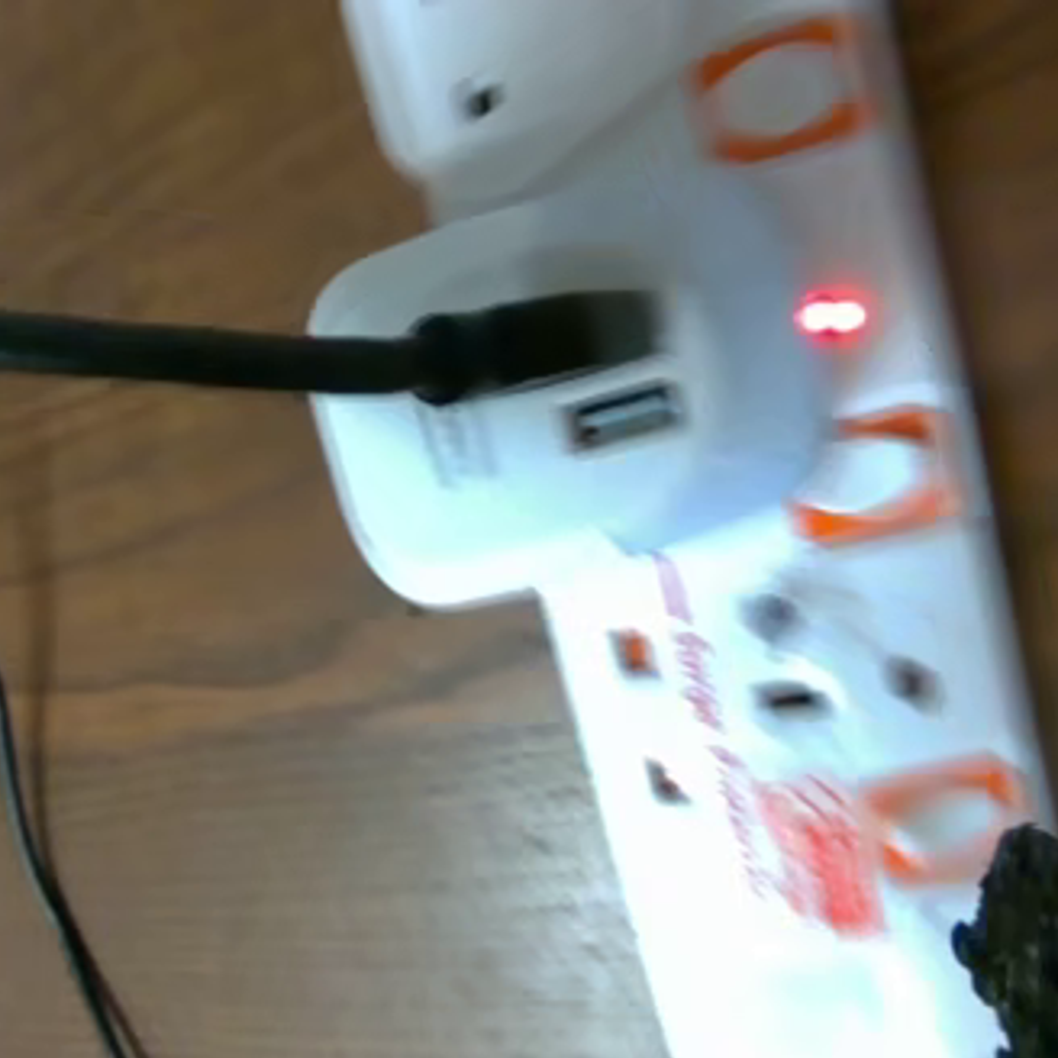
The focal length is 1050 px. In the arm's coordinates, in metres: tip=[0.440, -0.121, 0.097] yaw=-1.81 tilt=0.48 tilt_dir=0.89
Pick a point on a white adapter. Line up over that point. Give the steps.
White adapter: at (582, 420)
Where the gripper would land: (635, 681)
Error right in the image ≈ 0.000 m
Error up in the image ≈ 0.044 m
Image right, in the arm's axes = (cos(yaw), sin(yaw)) = (cos(-1.81), sin(-1.81)) = (-0.237, -0.972)
Image up, in the arm's axes = (-sin(yaw), cos(yaw)) = (0.972, -0.237)
Move = error right * image right + error up * image up = 0.000 * (-0.237, -0.972) + 0.044 * (0.972, -0.237) = (0.043, -0.010) m
Goal = tip + move = (0.440, -0.121) + (0.043, -0.010) = (0.483, -0.131) m
Length of the move = sqrt(0.043^2 + (-0.010)^2) = 0.044 m
Lined up to begin with (within 0.02 m)? 0.044 >= 0.02, so no
